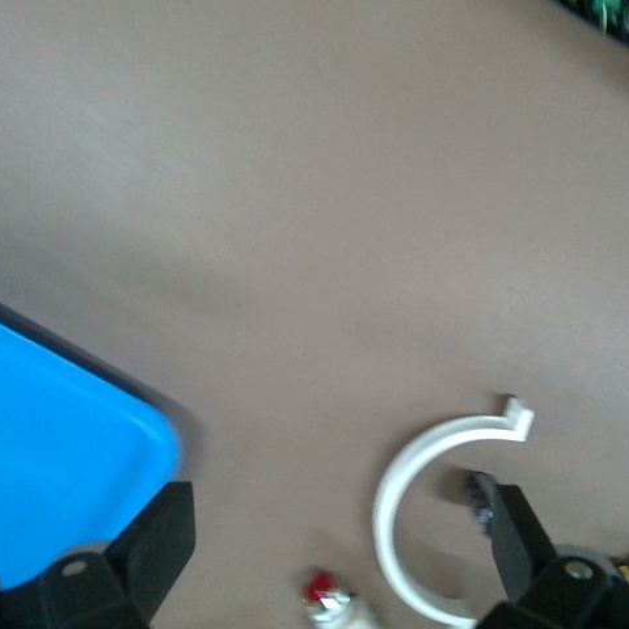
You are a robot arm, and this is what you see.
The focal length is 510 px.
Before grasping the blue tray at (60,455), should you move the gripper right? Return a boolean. false
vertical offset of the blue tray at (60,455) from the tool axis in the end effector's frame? down 5.1 cm
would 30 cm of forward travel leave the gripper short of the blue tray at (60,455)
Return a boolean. false
